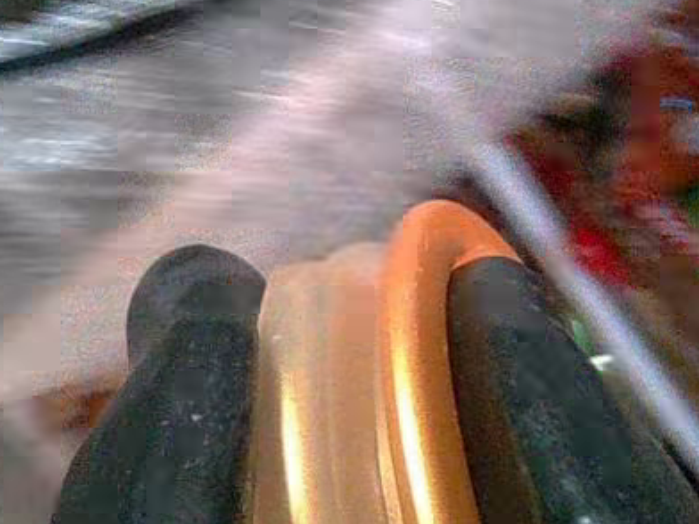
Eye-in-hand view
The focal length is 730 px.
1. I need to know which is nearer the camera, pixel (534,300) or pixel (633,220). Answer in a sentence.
The closer one is pixel (534,300).
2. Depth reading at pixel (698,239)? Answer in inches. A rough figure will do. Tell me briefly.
14 inches.
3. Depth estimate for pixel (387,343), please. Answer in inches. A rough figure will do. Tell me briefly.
About 3 inches from the camera.
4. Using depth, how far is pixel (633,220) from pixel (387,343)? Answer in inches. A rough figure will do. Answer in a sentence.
The distance is about 12 inches.
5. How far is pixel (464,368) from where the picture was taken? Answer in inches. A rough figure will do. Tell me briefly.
Somewhere near 3 inches.
